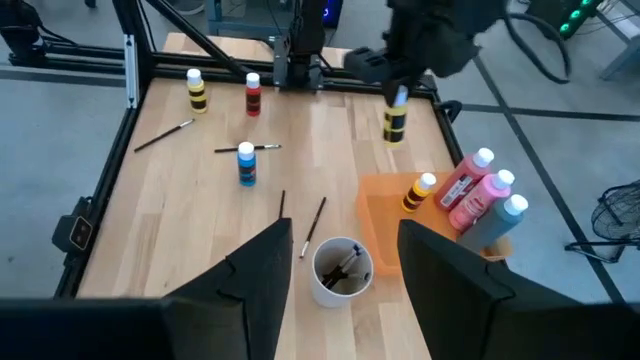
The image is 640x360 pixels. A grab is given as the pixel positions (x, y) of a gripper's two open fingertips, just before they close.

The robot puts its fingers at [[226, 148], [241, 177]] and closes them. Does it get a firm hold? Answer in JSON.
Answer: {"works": false, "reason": "slips"}

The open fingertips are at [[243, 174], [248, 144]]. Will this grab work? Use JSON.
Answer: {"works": true}

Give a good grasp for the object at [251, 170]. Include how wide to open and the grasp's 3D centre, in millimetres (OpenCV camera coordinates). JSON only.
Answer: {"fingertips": [[232, 160], [260, 159]], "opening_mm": 51, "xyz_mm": [-131, -32, 593]}

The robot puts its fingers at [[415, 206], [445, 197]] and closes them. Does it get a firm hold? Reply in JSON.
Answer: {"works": false, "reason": "misses"}

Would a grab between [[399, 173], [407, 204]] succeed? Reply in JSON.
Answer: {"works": false, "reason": "misses"}

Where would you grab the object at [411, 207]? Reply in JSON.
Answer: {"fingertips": [[409, 180], [433, 196]]}

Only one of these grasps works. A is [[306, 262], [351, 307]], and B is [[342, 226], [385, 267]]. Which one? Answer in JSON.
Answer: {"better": "A", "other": "slips"}

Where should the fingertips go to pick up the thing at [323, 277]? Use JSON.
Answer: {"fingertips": [[307, 283], [369, 288]]}

